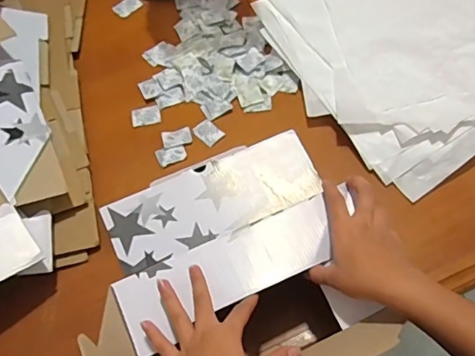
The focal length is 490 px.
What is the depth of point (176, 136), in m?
0.681
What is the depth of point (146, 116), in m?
0.697
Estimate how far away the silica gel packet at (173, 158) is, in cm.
67.4
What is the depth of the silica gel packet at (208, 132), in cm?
68.7
